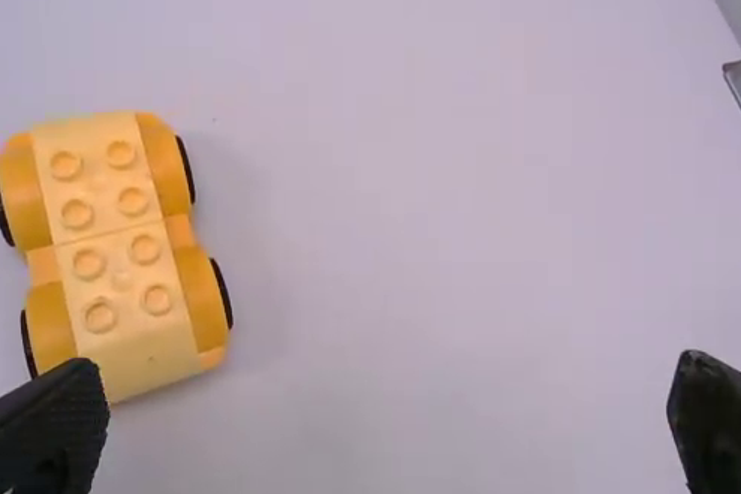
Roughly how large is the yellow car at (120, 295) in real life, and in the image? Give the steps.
True span: about 8.8 cm
Endpoints: (82, 117), (141, 392)
Apparent span = sqrt((141 - 82)^2 + (392 - 117)^2) = 281 px
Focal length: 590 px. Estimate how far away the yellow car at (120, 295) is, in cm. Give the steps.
Distance = focal length * true span / apparent span = 590 * 8.8 / 281 = 18.5 cm
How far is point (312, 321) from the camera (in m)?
0.23
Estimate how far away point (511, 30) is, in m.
0.32
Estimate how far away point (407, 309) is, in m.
0.24
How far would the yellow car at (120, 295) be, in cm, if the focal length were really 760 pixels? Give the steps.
Distance = focal length * true span / apparent span = 760 * 8.8 / 281 = 23.8 cm
